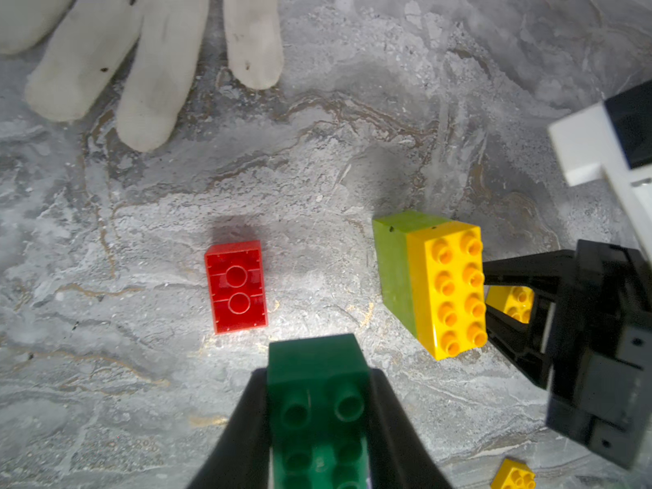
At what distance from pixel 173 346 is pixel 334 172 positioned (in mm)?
154

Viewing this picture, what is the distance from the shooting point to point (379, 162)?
0.620ft

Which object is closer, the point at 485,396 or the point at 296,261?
the point at 296,261

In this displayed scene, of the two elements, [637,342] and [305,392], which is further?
[637,342]

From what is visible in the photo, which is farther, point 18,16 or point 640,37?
point 640,37

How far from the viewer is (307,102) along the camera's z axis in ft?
0.560

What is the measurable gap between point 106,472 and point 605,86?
45.9 centimetres

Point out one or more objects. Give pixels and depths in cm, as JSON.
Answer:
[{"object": "red brick", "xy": [235, 287], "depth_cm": 16.5}, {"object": "glossy dark green studded brick", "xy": [317, 406], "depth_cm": 8.3}, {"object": "yellow-on-lime block", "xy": [439, 291], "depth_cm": 13.4}]

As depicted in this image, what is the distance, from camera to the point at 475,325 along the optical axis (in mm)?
139

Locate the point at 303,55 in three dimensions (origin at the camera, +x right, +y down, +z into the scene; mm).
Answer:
(-14, -110, 164)

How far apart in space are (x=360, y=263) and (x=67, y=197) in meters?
0.184

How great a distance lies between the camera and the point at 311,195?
184 mm

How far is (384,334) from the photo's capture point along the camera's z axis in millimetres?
219

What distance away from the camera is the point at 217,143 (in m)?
0.164

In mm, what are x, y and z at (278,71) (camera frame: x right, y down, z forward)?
(-28, -96, 157)

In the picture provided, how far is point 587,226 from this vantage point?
0.241 metres

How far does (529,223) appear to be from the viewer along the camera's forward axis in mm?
227

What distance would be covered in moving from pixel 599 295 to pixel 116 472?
0.308m
